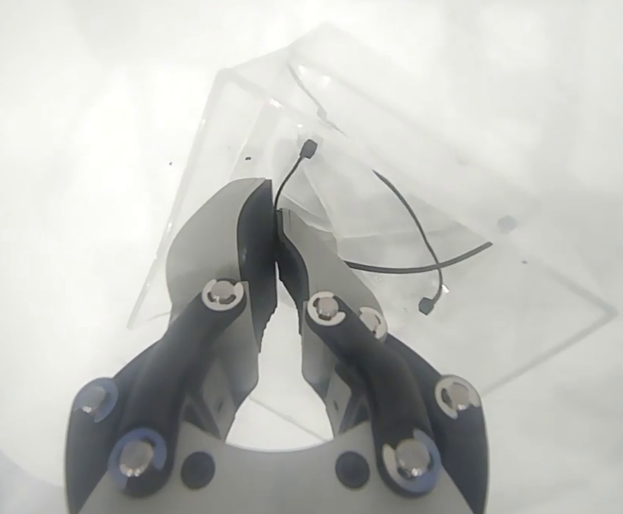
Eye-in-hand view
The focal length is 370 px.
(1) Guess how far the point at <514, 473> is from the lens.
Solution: Around 19.7 centimeters.
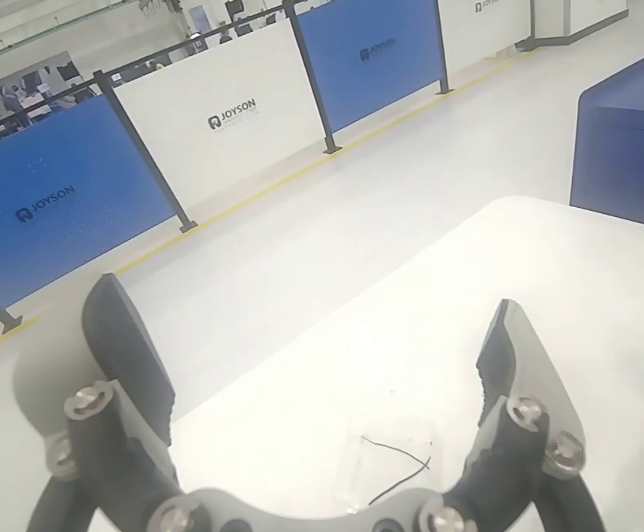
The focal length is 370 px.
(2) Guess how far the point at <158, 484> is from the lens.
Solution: Around 6.8 centimeters.
